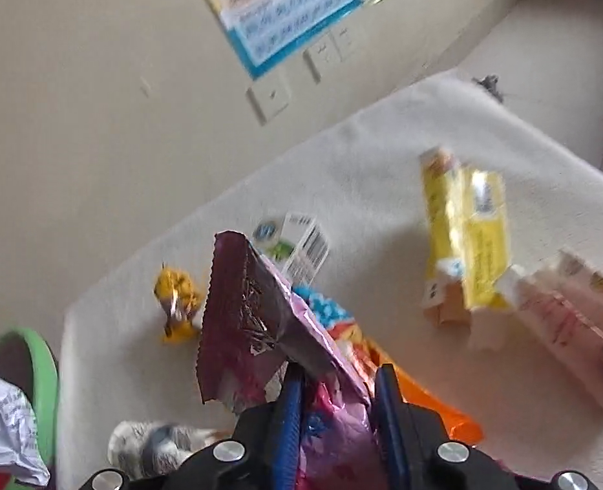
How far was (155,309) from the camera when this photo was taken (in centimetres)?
35.9

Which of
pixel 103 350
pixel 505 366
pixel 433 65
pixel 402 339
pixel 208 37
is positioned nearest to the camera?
pixel 505 366

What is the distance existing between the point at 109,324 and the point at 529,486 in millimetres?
404

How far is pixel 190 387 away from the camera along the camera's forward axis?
287 millimetres

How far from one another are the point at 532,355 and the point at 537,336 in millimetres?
13

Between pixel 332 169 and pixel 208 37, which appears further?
pixel 208 37

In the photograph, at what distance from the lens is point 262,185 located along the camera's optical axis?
0.41m

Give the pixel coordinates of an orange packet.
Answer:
(447, 413)

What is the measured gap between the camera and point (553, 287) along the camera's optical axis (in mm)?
190

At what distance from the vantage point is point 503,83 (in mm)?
1100

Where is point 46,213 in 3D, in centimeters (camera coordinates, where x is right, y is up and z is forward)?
(-42.2, 6.0, 55.5)

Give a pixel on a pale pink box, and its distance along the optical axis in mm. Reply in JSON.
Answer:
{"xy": [583, 330], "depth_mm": 168}

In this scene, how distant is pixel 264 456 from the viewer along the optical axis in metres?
0.07

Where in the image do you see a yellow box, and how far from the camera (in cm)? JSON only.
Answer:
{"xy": [466, 245], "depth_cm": 22.0}

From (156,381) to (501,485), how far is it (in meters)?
0.30

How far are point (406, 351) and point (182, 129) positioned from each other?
1.988 feet

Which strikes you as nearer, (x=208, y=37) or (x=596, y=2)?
(x=208, y=37)

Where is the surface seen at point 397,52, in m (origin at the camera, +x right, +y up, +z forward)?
(0.265, 0.565, 1.029)

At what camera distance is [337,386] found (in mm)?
110

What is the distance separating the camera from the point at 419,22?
3.437 feet
